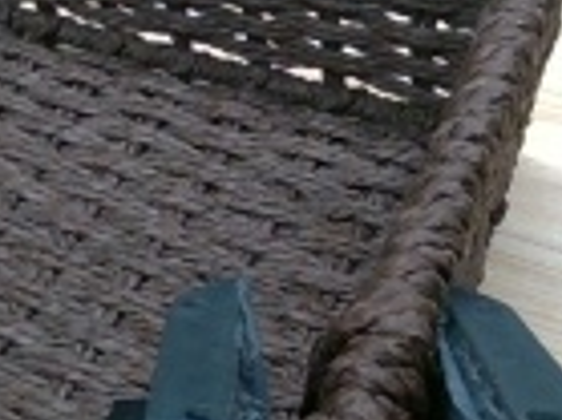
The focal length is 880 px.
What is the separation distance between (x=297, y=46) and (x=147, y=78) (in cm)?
5.1

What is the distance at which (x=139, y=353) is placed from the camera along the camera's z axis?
0.217 m

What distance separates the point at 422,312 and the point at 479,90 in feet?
0.160

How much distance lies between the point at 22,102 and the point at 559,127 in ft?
0.548

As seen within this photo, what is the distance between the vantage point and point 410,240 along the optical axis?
0.102m

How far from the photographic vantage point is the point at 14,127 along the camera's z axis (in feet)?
0.893

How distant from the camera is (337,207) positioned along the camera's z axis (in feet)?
0.796

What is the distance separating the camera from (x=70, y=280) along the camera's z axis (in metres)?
0.234

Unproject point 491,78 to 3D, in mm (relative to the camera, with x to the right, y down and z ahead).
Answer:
(31, -19, 133)

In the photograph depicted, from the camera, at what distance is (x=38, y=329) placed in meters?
0.224

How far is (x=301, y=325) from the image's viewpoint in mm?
218

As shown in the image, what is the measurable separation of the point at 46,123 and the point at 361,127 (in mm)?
96

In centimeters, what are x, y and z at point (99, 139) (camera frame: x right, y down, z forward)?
(-5.5, -2.1, 26.7)

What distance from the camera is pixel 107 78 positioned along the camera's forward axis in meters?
0.283

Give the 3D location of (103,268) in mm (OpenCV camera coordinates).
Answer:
(-48, 16, 236)

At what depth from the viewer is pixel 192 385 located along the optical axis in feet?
0.272
